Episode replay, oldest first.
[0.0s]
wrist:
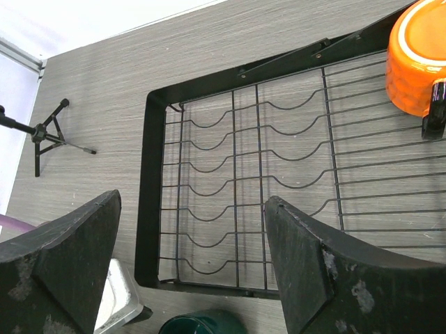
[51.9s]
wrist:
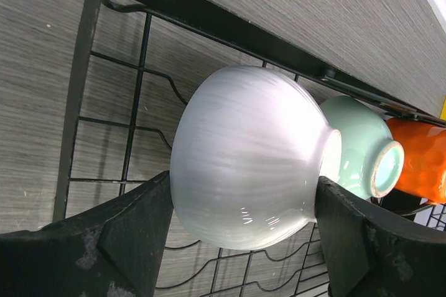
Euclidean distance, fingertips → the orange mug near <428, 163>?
Close to 0.236m.
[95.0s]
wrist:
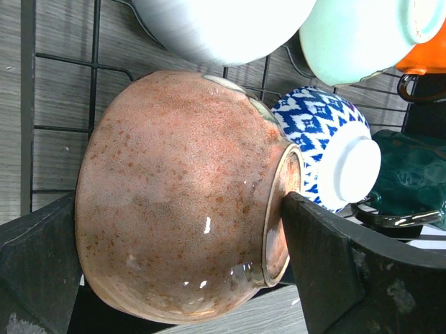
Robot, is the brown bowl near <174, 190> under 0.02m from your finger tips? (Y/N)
N.
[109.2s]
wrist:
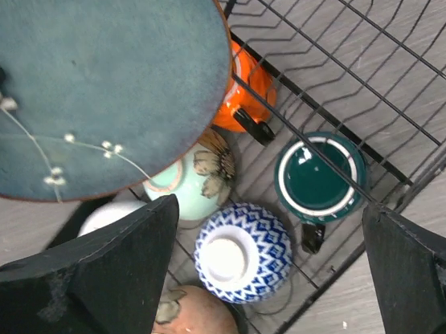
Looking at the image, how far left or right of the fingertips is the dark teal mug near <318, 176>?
It's 0.041m right.
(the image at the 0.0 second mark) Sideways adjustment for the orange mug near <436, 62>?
Estimate: 0.201m right.
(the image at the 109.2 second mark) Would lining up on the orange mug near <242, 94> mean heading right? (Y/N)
N.
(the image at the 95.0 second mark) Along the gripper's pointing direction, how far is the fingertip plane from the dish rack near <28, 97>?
0.055m along the approach axis.
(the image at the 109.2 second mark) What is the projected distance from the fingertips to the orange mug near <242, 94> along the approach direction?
Looks like 0.188m.
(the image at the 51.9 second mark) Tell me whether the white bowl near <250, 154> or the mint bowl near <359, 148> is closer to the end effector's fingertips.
The white bowl — that one's closer.
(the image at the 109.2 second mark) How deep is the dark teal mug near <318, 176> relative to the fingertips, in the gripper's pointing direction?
0.105m in the pointing direction.
